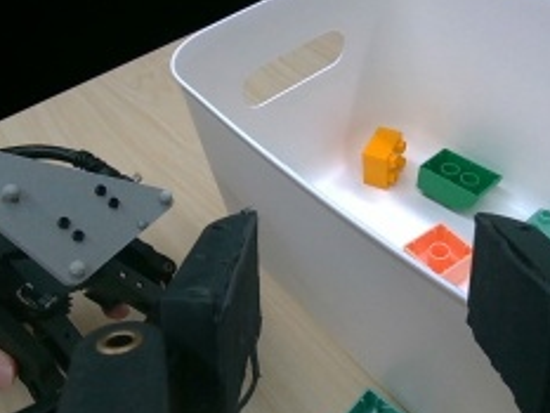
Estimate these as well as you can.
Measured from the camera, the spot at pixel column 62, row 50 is 89.9 centimeters away.
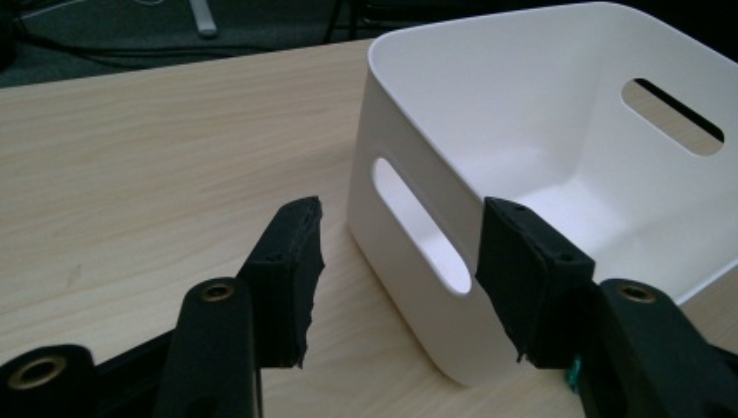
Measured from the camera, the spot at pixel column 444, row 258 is 29.9 centimeters away.
